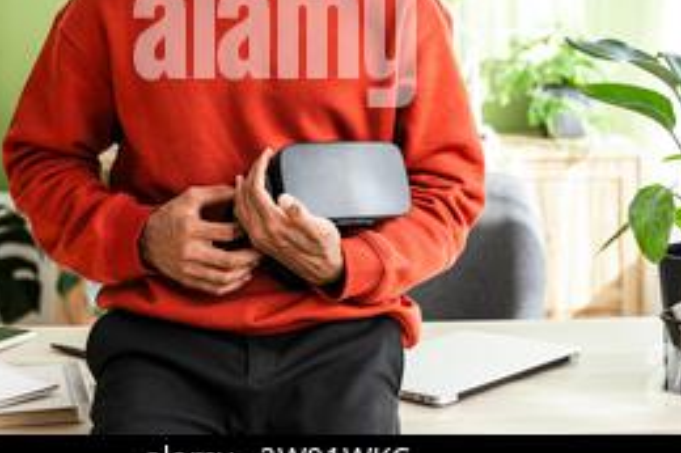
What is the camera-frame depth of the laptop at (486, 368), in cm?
179.5
